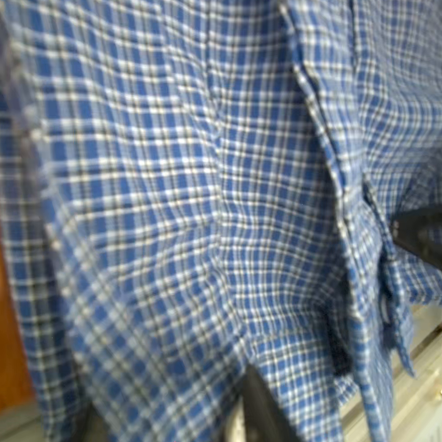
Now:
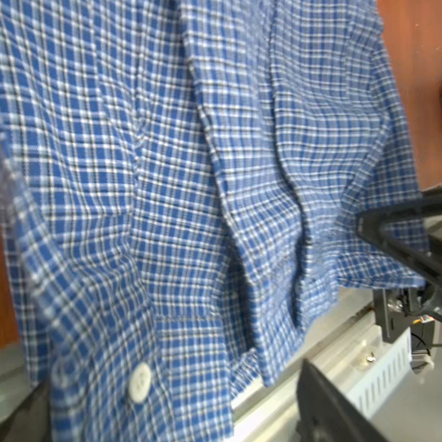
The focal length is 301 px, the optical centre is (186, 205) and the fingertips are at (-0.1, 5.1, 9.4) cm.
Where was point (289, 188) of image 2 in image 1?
[364, 189]
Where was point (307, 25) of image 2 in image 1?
out of view
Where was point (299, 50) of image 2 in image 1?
[382, 6]
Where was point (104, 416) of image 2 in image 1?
out of view
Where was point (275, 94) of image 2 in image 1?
[356, 62]
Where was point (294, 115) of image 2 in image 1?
[376, 94]
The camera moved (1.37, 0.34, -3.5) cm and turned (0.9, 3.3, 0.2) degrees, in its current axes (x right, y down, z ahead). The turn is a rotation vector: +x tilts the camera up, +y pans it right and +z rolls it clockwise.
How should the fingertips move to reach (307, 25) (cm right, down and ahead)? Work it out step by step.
Same point in image 1: out of view, so can't triangulate
Depth by eye: about 18.6 cm
Right of the camera: about 7.5 cm
Down from the camera: about -10.5 cm
Offset = (right, down, depth) - fingertips = (7.5, -10.5, 18.6) - (-0.1, 5.1, 9.4) = (7.6, -15.6, 9.2) cm
Is that point where the fingertips would close? no
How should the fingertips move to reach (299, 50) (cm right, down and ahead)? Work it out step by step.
Same point in image 1: (382, 6)
Lens distortion: small
Corrected for the turn = (382, 6) rotated by (-0.9, -3.3, -0.2) degrees = (356, 19)
Shift in x = 356 - 299 = 57 px
Pixels from centre = 356 - 186 = 170 px
Depth = (focal length * move right - pixels from centre * move ahead) / shift = (301 * 1.37 - 170 * (-3.5)) / 57 = (412.37 - (-595)) / 57 = 1007.37 / 57 = 17.7 cm
Right of the camera: about 6.7 cm
Down from the camera: about -8.6 cm
Offset = (right, down, depth) - fingertips = (6.7, -8.6, 17.7) - (-0.1, 5.1, 9.4) = (6.8, -13.7, 8.3) cm
Is that point where the fingertips would close? no
